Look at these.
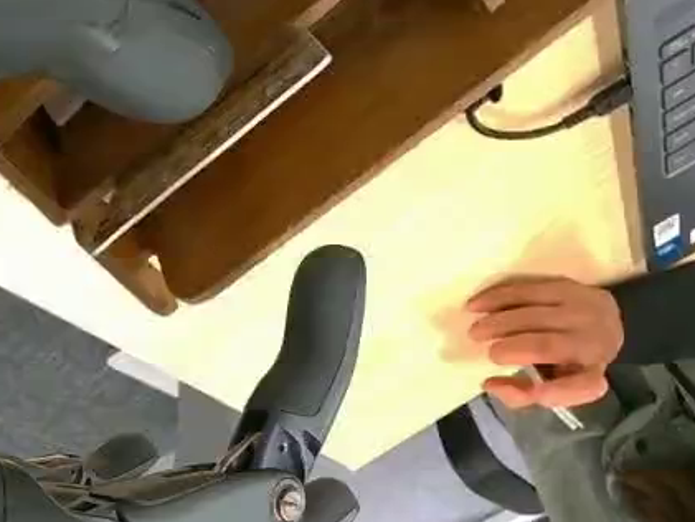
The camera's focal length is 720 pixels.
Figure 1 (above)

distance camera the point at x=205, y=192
0.185 metres
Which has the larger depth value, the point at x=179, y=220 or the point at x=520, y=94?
The point at x=520, y=94
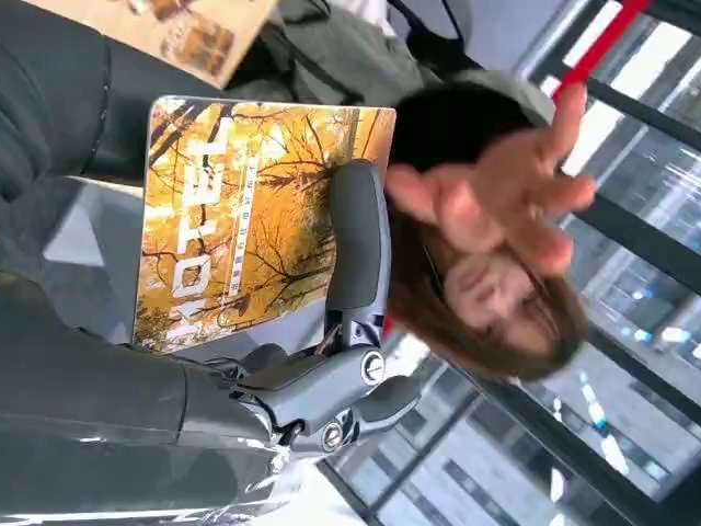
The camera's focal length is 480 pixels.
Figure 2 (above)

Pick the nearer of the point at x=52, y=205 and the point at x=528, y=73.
The point at x=52, y=205
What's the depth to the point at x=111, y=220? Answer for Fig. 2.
1.384 metres
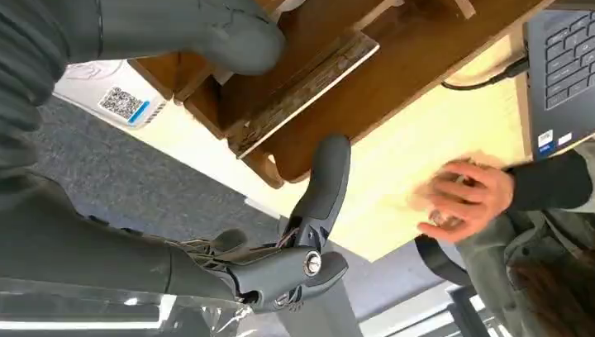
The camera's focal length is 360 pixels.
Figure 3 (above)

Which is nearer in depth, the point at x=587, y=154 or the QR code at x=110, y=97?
The QR code at x=110, y=97
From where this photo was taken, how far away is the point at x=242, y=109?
0.151 metres
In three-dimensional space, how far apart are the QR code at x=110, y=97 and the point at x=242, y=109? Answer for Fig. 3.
0.123 metres
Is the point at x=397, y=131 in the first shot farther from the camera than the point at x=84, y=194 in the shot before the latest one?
Nope
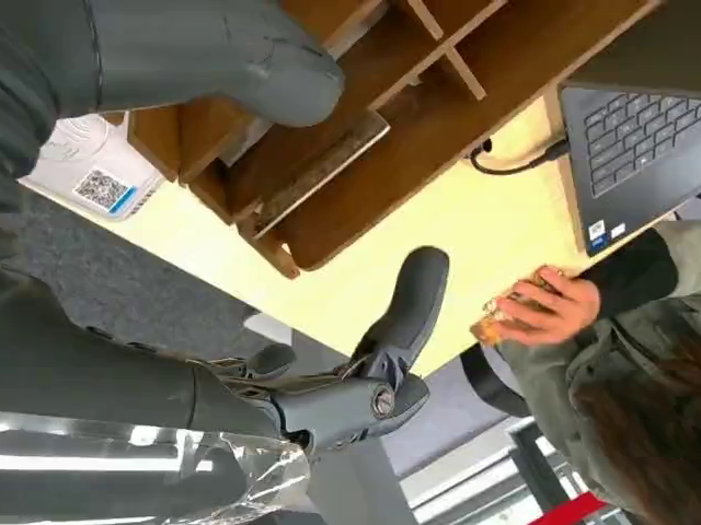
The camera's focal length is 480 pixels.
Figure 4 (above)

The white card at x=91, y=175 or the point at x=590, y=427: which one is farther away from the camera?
The point at x=590, y=427
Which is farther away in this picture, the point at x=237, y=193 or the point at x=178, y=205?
The point at x=178, y=205
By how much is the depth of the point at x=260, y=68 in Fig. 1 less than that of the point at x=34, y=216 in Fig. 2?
1.148 metres
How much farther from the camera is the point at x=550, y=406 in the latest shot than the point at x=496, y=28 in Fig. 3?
0.626 metres
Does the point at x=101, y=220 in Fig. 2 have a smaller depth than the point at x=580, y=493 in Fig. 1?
Nope
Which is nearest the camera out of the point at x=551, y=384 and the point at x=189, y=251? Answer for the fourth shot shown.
The point at x=189, y=251
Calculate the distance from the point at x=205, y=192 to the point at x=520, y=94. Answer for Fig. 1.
0.233 metres
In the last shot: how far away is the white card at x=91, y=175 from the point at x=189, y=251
0.106 metres
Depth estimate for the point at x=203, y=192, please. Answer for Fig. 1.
0.185 metres
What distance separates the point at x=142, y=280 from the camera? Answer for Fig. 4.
1.315 metres
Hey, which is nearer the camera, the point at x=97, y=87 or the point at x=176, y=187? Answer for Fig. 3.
The point at x=97, y=87
